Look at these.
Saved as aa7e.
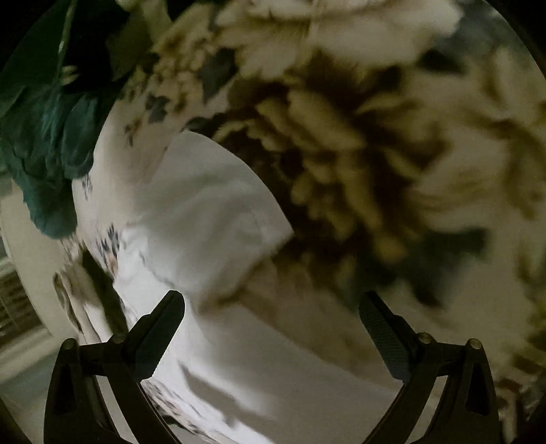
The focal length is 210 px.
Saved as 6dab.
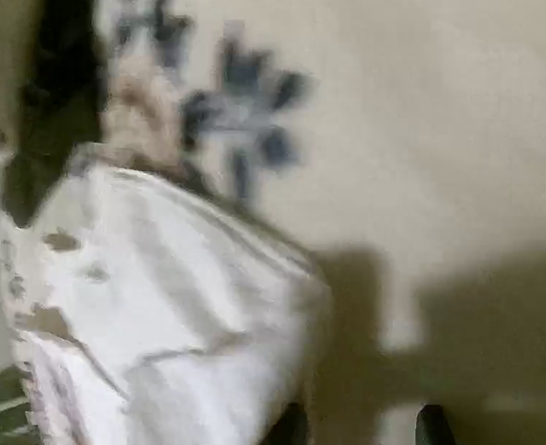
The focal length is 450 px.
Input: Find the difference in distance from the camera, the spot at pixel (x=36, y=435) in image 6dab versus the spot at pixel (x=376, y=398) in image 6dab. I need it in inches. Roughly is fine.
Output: The gap is 58 inches.
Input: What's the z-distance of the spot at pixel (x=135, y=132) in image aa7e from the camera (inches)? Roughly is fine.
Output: Around 6 inches.
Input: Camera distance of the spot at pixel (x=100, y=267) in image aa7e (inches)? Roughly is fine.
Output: 10 inches, roughly.
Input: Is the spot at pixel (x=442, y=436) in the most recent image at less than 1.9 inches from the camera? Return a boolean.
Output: False
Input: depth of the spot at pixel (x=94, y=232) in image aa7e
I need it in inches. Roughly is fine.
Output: It's about 9 inches away.
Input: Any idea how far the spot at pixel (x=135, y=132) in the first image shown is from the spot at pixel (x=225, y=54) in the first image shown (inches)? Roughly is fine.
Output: Straight line: 4 inches.
